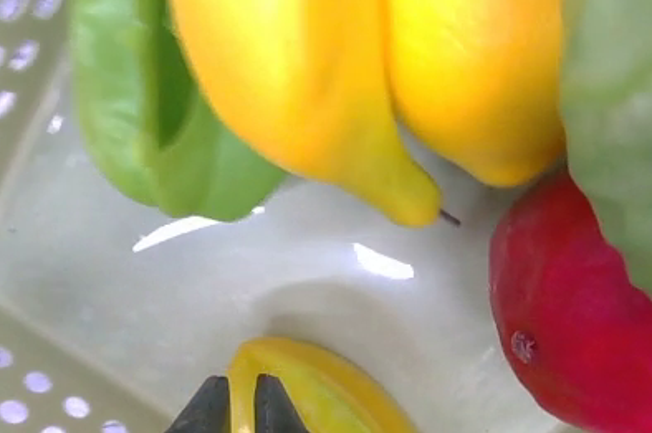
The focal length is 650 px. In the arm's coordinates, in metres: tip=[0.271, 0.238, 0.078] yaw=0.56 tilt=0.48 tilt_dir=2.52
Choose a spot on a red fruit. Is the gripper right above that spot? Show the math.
Red fruit: pixel (589, 346)
Going straight down, the gripper lands at: (286, 292)
Gap right in the image: about 0.068 m
Gap up in the image: about 0.024 m, after correcting for the viewing angle (in raw pixels, the point is below the landing spot)
Image right, in the arm's axes = (cos(yaw), sin(yaw)) = (cos(0.56), sin(0.56)) = (0.847, 0.531)
Image up, in the arm's axes = (-sin(yaw), cos(yaw)) = (-0.531, 0.847)
Move = gap right * image right + gap up * image up = 0.068 * (0.847, 0.531) + 0.024 * (-0.531, 0.847) = (0.045, 0.056) m
Goal = tip + move = (0.271, 0.238) + (0.045, 0.056) = (0.316, 0.294) m
Length of the move = sqrt(0.045^2 + 0.056^2) = 0.072 m
Lined up (within 0.02 m)? 0.072 >= 0.02, so no
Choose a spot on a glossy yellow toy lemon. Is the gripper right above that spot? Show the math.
Glossy yellow toy lemon: pixel (343, 407)
Going straight down, the gripper lands at: (286, 292)
Gap right in the image: about 0.021 m
Gap up in the image: about -0.017 m
Image right, in the arm's axes = (cos(yaw), sin(yaw)) = (cos(0.56), sin(0.56)) = (0.847, 0.531)
Image up, in the arm's axes = (-sin(yaw), cos(yaw)) = (-0.531, 0.847)
Move = gap right * image right + gap up * image up = 0.021 * (0.847, 0.531) + (-0.017) * (-0.531, 0.847) = (0.027, -0.003) m
Goal = tip + move = (0.271, 0.238) + (0.027, -0.003) = (0.298, 0.235) m
Length of the move = sqrt(0.027^2 + (-0.003)^2) = 0.027 m
Lined up (within 0.02 m)? 0.027 >= 0.02, so no
